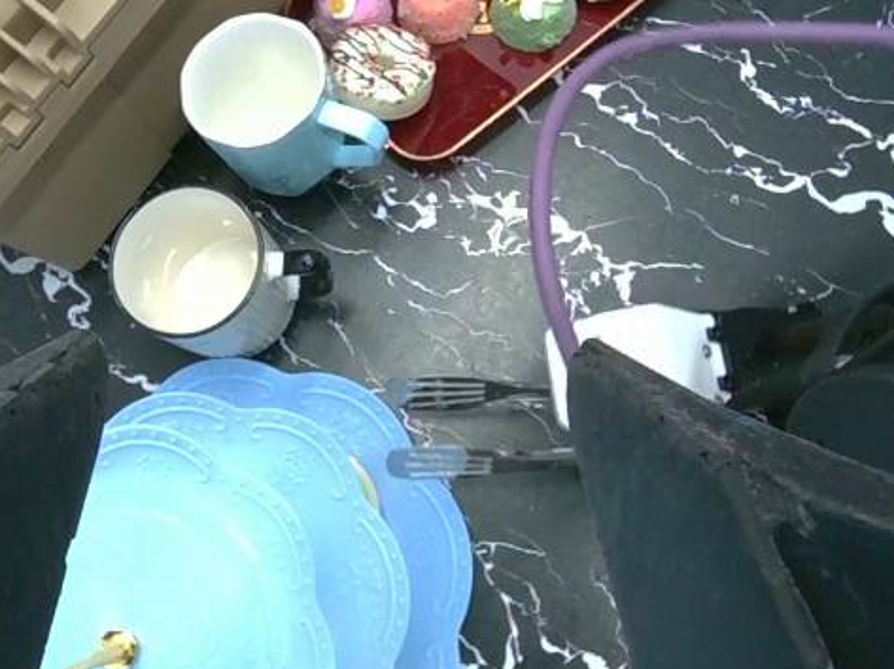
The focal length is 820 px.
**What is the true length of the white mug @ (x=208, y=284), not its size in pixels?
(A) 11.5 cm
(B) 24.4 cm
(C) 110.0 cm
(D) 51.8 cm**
(A) 11.5 cm

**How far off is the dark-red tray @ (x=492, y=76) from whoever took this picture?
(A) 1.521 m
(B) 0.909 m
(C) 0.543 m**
(C) 0.543 m

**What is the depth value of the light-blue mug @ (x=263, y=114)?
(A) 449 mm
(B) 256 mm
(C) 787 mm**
(A) 449 mm

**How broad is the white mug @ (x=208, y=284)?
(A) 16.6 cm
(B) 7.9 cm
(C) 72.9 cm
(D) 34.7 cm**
(B) 7.9 cm

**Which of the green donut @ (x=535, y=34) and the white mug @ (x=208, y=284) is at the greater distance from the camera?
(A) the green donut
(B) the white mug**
(A) the green donut

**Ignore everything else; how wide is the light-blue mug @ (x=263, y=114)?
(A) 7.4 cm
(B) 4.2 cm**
(A) 7.4 cm

